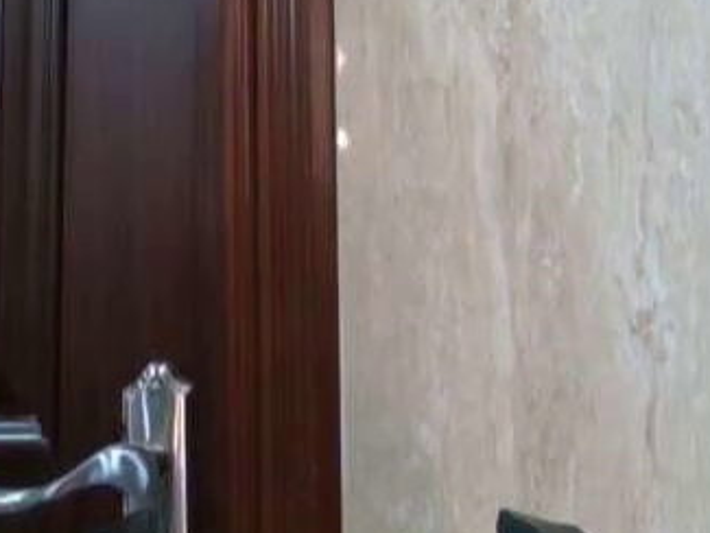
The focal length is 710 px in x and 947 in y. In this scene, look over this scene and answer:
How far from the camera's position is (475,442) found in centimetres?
34.5

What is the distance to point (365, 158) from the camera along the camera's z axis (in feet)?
1.173

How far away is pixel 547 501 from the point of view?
34.2 cm

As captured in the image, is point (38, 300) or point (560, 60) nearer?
point (560, 60)

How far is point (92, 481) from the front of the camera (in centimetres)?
39.7

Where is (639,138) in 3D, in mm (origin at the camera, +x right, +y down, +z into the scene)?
(136, -46, 358)

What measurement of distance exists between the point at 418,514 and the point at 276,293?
0.105 meters

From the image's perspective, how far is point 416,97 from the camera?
1.184 ft

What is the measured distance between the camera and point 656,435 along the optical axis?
0.345 m

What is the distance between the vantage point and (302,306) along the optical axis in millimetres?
333

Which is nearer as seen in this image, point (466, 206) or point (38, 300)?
point (466, 206)

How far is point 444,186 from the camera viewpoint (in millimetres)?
356

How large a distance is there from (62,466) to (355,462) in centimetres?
21.3

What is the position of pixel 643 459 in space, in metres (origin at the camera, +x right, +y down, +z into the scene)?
(0.135, 0.068, 0.344)

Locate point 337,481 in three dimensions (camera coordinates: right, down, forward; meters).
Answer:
(-0.008, 0.073, 0.321)

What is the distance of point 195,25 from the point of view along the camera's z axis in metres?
0.465

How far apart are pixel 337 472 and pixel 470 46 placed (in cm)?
17.1

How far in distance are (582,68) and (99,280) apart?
302mm

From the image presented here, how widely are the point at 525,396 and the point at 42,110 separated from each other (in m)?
0.336

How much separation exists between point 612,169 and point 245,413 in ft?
0.649
